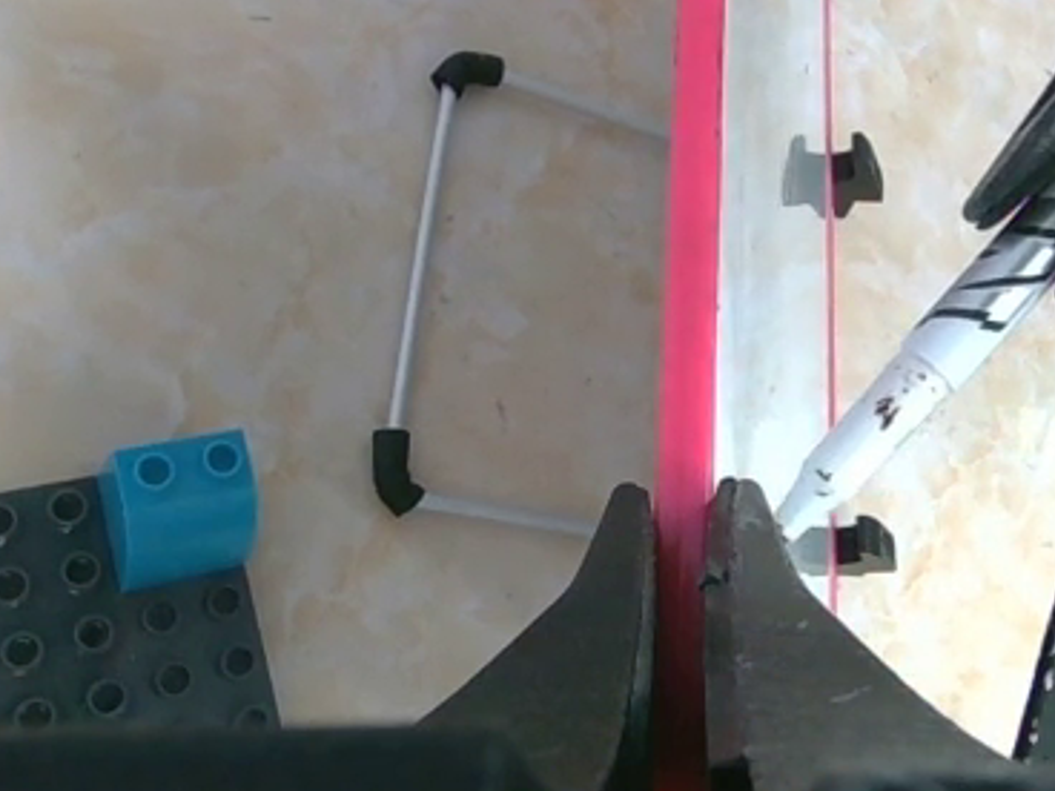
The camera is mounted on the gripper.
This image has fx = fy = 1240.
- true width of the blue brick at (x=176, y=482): 3.5 centimeters
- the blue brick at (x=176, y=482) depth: 29.7 centimeters
